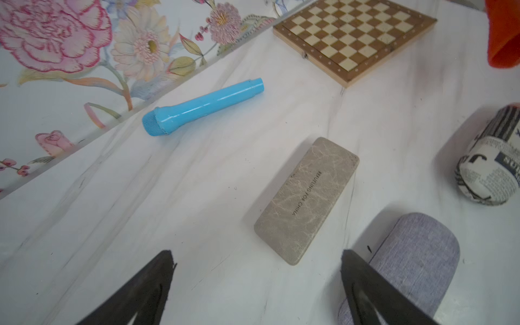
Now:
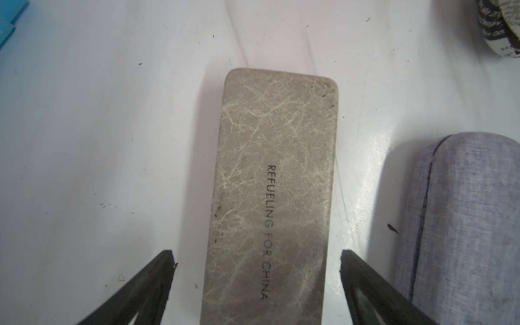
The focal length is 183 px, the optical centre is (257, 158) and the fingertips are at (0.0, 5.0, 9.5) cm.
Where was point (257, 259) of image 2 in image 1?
[298, 199]
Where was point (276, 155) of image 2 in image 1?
[323, 169]
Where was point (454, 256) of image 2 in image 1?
[388, 255]
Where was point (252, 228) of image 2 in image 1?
[301, 188]
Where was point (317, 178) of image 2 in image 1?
[336, 185]
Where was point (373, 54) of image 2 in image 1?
[392, 166]
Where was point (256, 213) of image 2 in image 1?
[306, 183]
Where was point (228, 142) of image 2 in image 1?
[308, 156]
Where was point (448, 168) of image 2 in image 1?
[403, 220]
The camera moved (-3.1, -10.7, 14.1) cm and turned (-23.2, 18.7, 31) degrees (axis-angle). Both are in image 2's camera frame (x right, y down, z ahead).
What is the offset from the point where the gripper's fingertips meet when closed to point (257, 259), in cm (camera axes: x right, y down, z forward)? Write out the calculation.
Match in image 1: (298, 199)
Lens distortion: small
Corrected for the turn = (298, 199) rotated by (23.2, -18.7, -31) degrees = (235, 116)
Parallax in y = 116 - 259 = -143 px
Pixels from centre = 116 - 158 = -42 px
Depth = (focal length * move down - pixels from centre * move ahead) / parallax = (183 * (-10.7) - (-42) * 14.1) / (-143) = (-1958.1 - (-592.2)) / (-143) = -1365.9 / (-143) = 9.6 cm
Right of the camera ~ 0.0 cm
Down from the camera ~ 5.0 cm
From the fingertips = (right, down, depth) - fingertips = (0.0, 5.0, 9.6) - (0.0, 5.0, 9.5) = (0.0, 0.0, 0.1) cm
Between the fingers? yes
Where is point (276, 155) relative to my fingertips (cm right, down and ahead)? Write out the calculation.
Match in image 1: (323, 169)
Lens distortion: small
Corrected for the turn = (323, 169) rotated by (23.2, -18.7, -31) degrees = (241, 75)
Parallax in y = 75 - 155 = -80 px
Pixels from centre = 75 - 158 = -83 px
Depth = (focal length * move down - pixels from centre * move ahead) / parallax = (183 * (-10.7) - (-83) * 14.1) / (-80) = (-1958.1 - (-1170.3)) / (-80) = -787.8 / (-80) = 9.8 cm
Right of the camera = (x - centre x) * depth / focal length = (276 - 257) * 9.8 / 183 = 1.0 cm
Down from the camera = (y - centre y) * depth / focal length = (155 - 158) * 9.8 / 183 = -0.2 cm
From the fingertips = (right, down, depth) - fingertips = (1.0, -0.2, 9.8) - (0.0, 5.0, 9.5) = (1.0, -5.2, 0.3) cm
Between the fingers? no
